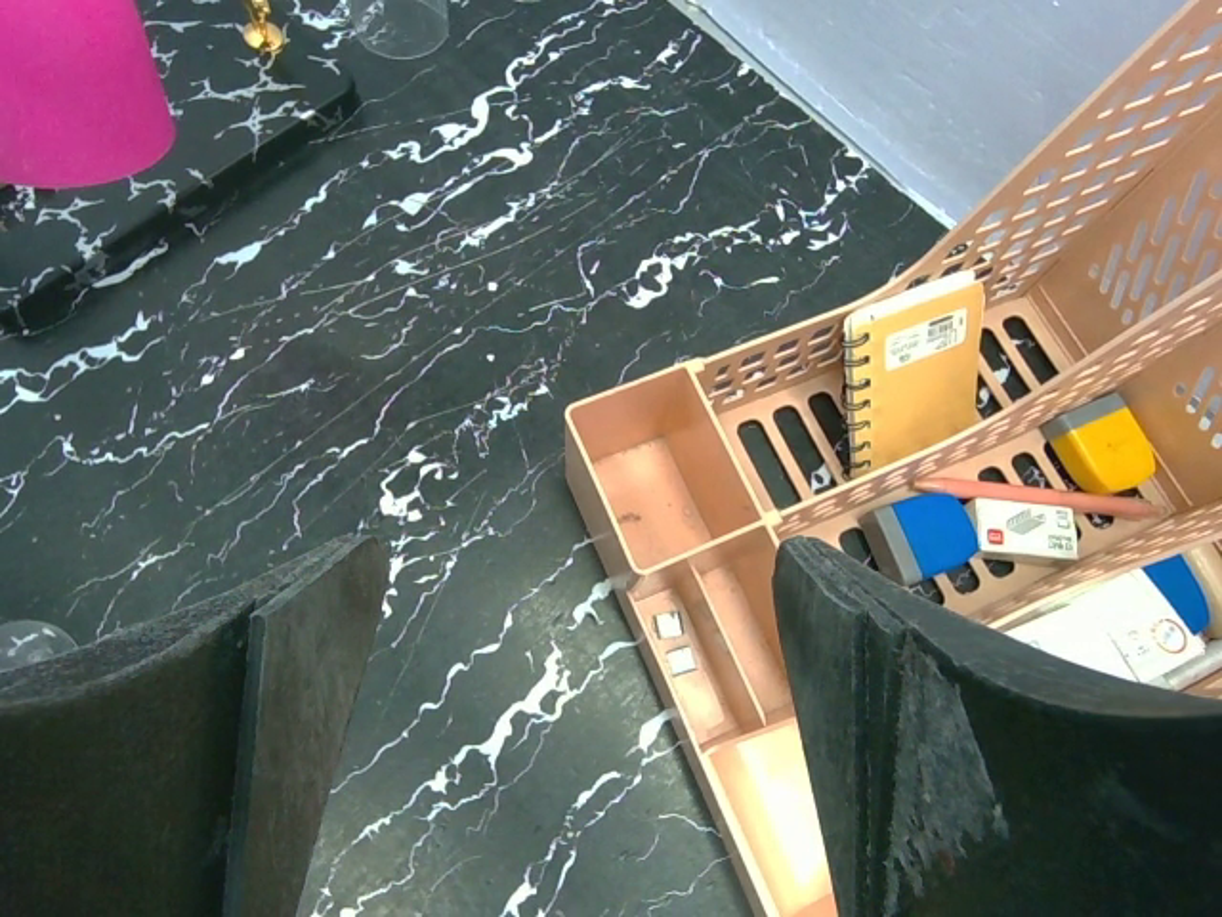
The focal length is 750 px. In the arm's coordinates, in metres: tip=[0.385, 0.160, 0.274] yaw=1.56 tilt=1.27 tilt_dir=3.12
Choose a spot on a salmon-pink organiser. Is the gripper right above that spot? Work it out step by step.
Salmon-pink organiser: at (650, 469)
Where the gripper would land: (565, 685)
Error right in the picture ≈ 0.046 m
Error up in the picture ≈ 0.117 m
Picture right, in the arm's axes = (cos(yaw), sin(yaw)) = (cos(1.56), sin(1.56)) = (0.011, 1.000)
Picture up, in the arm's axes = (-sin(yaw), cos(yaw)) = (-1.000, 0.011)
Move = error right × picture right + error up × picture up = 0.046 × (0.011, 1.000) + 0.117 × (-1.000, 0.011) = (-0.116, 0.047) m
New position = tip + move = (0.385, 0.160) + (-0.116, 0.047) = (0.269, 0.207) m
Distance to move = √((-0.116)² + 0.047²) = 0.125 m
Lined up (within 0.02 m)? 0.125 ≥ 0.02, so no
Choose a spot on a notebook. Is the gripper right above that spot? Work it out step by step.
Notebook: at (917, 373)
Where the gripper would land: (565, 685)
Error right in the picture ≈ 0.180 m
Error up in the picture ≈ 0.149 m
Picture right, in the arm's axes = (cos(yaw), sin(yaw)) = (cos(1.56), sin(1.56)) = (0.011, 1.000)
Picture up, in the arm's axes = (-sin(yaw), cos(yaw)) = (-1.000, 0.011)
Move = error right × picture right + error up × picture up = 0.180 × (0.011, 1.000) + 0.149 × (-1.000, 0.011) = (-0.147, 0.182) m
New position = tip + move = (0.385, 0.160) + (-0.147, 0.182) = (0.238, 0.342) m
Distance to move = √((-0.147)² + 0.182²) = 0.234 m
Lined up (within 0.02 m)? 0.234 ≥ 0.02, so no
